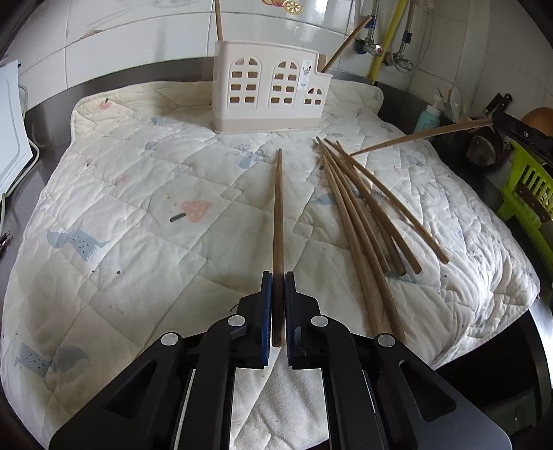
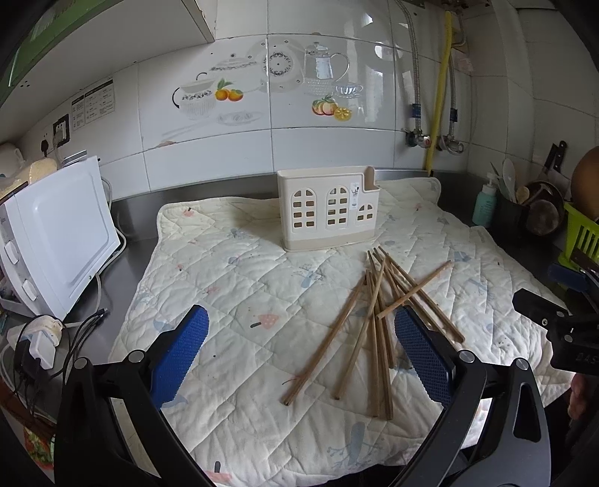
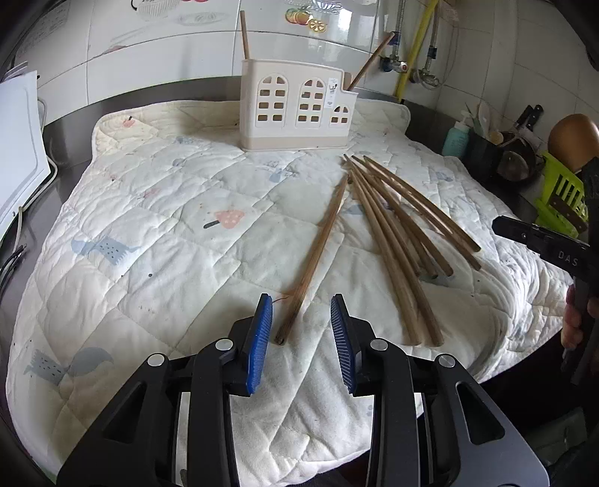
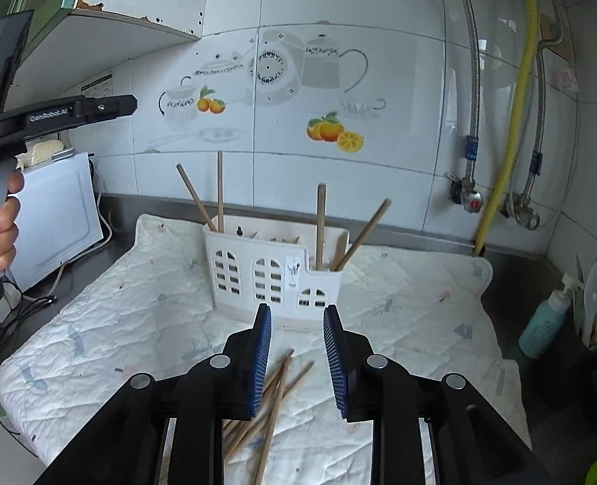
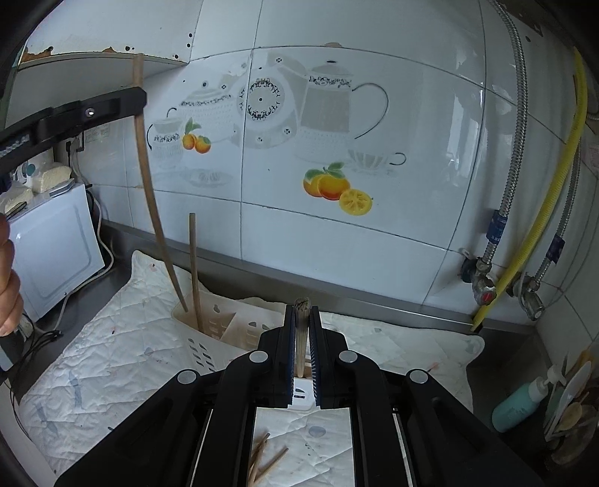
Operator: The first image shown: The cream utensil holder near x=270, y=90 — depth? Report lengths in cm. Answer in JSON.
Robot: {"estimate_cm": 27.6}
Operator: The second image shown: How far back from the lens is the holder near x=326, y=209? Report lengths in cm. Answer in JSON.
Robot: {"estimate_cm": 41.0}
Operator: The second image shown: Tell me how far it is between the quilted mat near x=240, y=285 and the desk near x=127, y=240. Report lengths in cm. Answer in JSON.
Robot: {"estimate_cm": 43.2}
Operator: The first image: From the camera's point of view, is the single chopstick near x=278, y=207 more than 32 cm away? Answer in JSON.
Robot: {"estimate": false}
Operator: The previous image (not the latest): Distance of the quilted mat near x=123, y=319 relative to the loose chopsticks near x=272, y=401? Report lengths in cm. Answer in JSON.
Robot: {"estimate_cm": 27.7}
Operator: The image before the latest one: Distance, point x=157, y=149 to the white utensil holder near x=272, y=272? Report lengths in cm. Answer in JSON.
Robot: {"estimate_cm": 42.2}
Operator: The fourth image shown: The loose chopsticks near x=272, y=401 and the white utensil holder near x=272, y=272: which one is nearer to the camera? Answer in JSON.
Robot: {"estimate": "loose chopsticks"}
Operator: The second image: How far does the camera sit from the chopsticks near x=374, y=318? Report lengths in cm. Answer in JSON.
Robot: {"estimate_cm": 27.8}
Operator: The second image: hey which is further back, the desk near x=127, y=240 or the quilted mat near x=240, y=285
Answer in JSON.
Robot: {"estimate": "desk"}
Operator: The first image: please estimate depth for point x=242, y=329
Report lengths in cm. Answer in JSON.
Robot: {"estimate_cm": 7.1}
